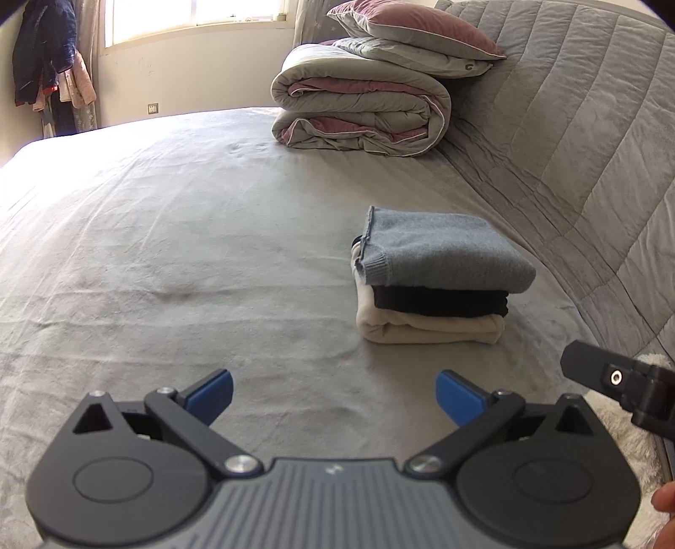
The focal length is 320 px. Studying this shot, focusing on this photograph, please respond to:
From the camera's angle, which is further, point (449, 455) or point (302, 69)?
point (302, 69)

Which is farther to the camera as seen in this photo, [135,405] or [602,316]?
[602,316]

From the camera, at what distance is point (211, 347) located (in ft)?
1.14

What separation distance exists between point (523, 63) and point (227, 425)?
99.7cm

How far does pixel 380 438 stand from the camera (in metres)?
0.29

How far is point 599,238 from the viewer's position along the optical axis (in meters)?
0.41

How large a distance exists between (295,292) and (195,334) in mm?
143

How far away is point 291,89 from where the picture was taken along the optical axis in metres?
0.69

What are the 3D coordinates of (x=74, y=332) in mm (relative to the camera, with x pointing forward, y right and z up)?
(328, -358, -49)

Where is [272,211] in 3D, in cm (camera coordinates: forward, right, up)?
(55.8, -11.0, 15.8)

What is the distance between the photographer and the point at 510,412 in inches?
3.06

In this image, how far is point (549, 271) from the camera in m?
0.47

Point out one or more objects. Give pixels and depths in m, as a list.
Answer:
- grey knit sweater (443, 249): 0.296 m
- grey bed (177, 253): 0.459 m
- black garment (443, 300): 0.327 m

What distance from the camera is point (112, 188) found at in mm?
609

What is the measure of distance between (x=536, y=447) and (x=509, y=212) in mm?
675

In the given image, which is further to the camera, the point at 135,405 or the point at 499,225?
the point at 499,225

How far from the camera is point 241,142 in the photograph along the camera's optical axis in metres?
0.83

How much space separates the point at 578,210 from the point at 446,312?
407mm
